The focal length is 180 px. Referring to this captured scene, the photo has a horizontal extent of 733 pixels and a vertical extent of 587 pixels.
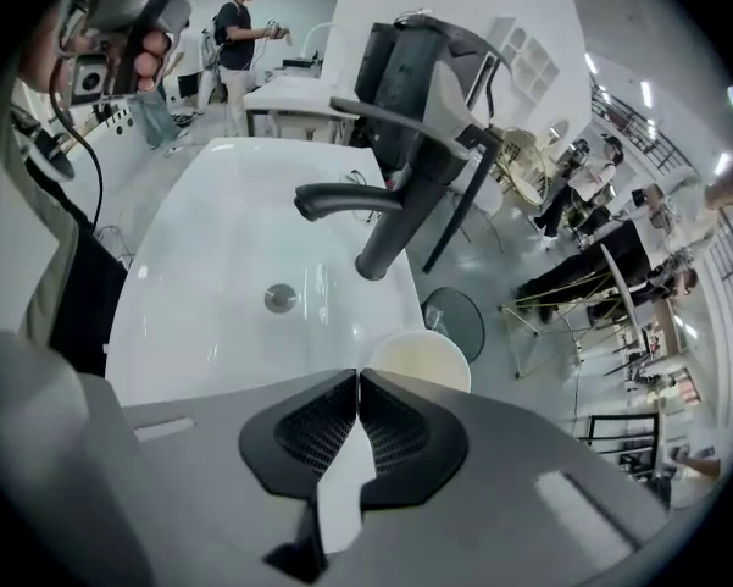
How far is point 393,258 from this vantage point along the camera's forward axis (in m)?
0.205

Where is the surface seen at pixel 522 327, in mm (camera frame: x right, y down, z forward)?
(1001, 233, 979)

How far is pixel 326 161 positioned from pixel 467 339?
64.1 centimetres

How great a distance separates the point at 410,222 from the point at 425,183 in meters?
0.039

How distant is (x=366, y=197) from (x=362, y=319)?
143mm

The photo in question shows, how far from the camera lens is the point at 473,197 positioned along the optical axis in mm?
516

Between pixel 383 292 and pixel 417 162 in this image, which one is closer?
pixel 417 162

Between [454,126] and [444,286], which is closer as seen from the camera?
[454,126]

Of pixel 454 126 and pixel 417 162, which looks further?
pixel 454 126

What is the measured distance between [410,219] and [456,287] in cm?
92.7

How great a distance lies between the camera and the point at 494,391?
759mm

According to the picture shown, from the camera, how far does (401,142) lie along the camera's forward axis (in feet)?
2.823

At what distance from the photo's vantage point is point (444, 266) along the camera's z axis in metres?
0.989

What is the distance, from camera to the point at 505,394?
76.6cm

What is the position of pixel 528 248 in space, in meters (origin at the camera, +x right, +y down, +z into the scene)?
(1.612, -0.421, 1.453)

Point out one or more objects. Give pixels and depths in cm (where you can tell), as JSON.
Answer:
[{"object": "black faucet", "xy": [386, 208], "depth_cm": 13.7}, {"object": "drain", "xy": [282, 298]}]

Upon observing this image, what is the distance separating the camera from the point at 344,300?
23.1 centimetres

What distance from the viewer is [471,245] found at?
1140 millimetres
